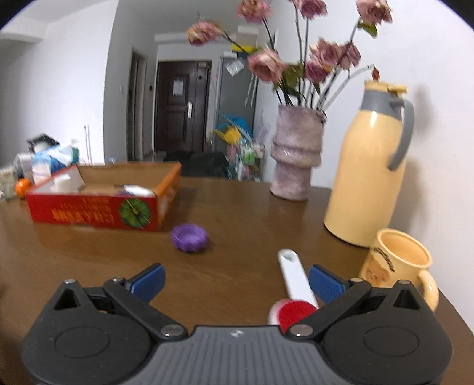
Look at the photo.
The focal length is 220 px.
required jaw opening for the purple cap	5.5 cm
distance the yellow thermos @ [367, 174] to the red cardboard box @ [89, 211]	48.5 cm
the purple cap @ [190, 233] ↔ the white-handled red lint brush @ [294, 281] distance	16.9 cm
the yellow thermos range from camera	32.2 cm
